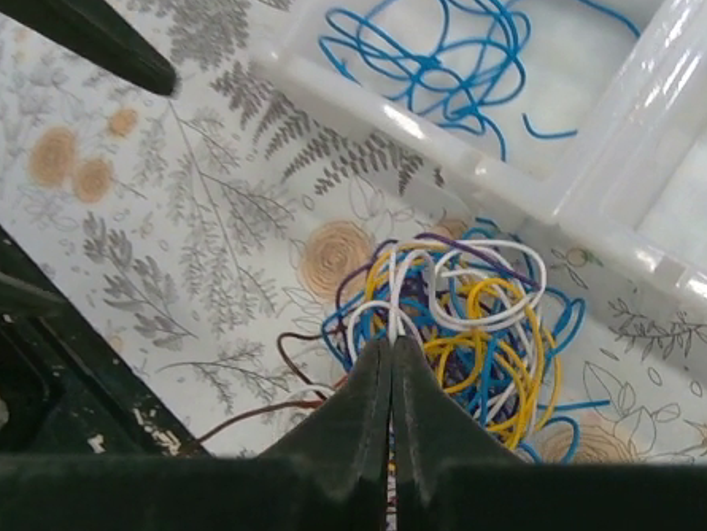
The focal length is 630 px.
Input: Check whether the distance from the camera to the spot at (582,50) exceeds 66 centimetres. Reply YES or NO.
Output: NO
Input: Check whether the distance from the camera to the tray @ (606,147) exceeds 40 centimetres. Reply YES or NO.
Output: NO
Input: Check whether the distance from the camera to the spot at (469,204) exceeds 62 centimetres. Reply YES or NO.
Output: NO
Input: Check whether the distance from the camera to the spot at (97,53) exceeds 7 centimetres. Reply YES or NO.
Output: YES
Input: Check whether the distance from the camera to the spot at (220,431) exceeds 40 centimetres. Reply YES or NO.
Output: NO
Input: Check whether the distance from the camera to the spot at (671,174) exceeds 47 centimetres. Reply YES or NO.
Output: NO
